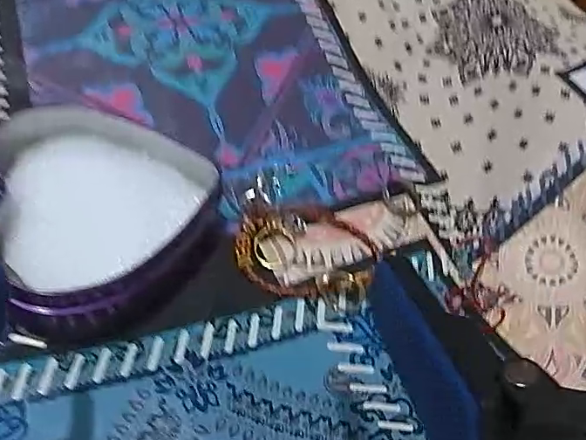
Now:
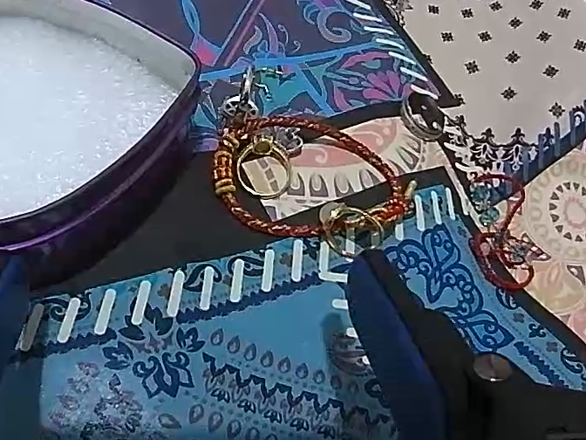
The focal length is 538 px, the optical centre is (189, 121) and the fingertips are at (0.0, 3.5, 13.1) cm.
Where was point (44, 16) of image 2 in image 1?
[102, 133]
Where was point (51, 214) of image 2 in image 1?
[116, 284]
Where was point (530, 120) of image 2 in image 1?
[505, 188]
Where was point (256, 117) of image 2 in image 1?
[269, 208]
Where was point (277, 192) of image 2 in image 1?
[285, 264]
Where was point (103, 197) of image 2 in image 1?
[153, 270]
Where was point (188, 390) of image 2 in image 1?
[215, 408]
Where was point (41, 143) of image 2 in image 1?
[106, 234]
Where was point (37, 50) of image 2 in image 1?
[98, 160]
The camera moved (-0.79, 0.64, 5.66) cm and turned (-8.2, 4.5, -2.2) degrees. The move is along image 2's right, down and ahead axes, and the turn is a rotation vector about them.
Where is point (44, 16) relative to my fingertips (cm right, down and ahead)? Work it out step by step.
Same point in image 1: (102, 133)
Lens distortion: too large to triangulate
Depth by eye: about 18.1 cm
Right of the camera: about -5.1 cm
Down from the camera: about -3.7 cm
From the fingertips = (right, down, depth) - fingertips = (-5.1, -3.7, 18.1) - (0.0, 3.5, 13.1) = (-5.1, -7.2, 5.0) cm
Would the fingertips close on that exact spot? no
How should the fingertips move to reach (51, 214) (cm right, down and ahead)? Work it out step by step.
Same point in image 1: (116, 284)
Lens distortion: small
Without the rotation = (116, 284) rotated by (8.2, -4.5, 2.2) degrees = (71, 201)
Disparity in x = 71 - 51 = 20 px
Pixels from centre = 71 - 189 = -118 px
Depth = (focal length * move right - pixels from centre * move ahead) / disparity = (538 * (-0.79) - (-118) * 5.66) / 20 = (-425.02 - (-667.88)) / 20 = 242.86 / 20 = 12.1 cm
Right of the camera = (x - centre x) * depth / focal length = (51 - 189) * 12.1 / 538 = -3.1 cm
Down from the camera = (y - centre y) * depth / focal length = (214 - 121) * 12.1 / 538 = 2.1 cm
From the fingertips = (right, down, depth) - fingertips = (-3.1, 2.1, 12.1) - (0.0, 3.5, 13.1) = (-3.1, -1.4, -1.0) cm
Would the fingertips close on that exact spot? maybe
